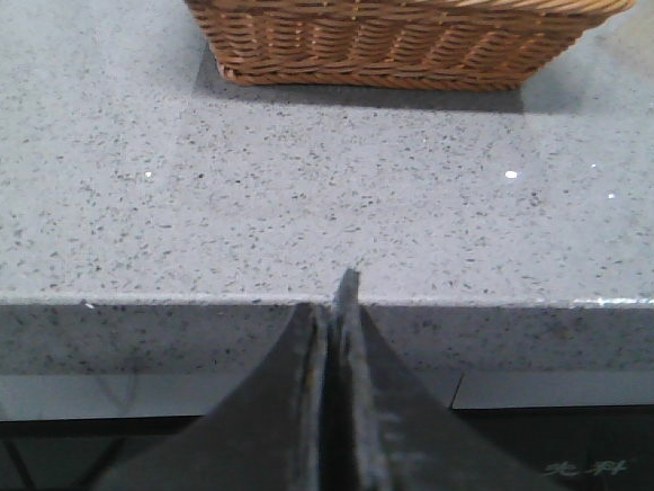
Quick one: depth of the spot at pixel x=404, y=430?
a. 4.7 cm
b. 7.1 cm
b
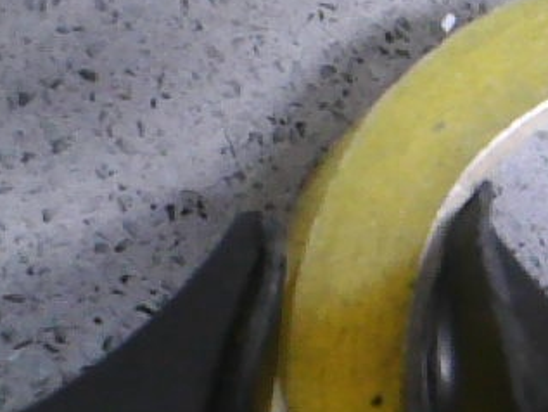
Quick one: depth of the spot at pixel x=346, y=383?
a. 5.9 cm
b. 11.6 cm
b
